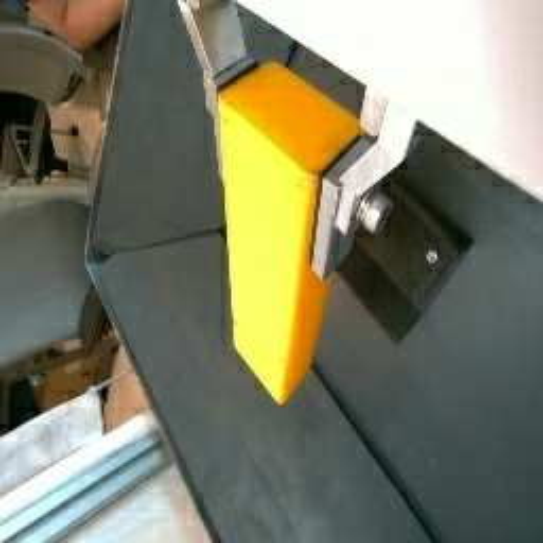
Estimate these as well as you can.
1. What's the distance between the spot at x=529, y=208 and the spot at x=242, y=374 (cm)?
36.2 cm.
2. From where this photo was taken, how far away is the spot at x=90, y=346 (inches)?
40.9 in.
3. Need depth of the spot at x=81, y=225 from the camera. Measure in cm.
129.6 cm.
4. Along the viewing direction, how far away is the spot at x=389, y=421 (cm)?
41.1 cm.
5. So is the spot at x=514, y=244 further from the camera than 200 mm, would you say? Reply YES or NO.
YES.
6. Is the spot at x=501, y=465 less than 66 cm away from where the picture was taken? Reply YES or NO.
YES.
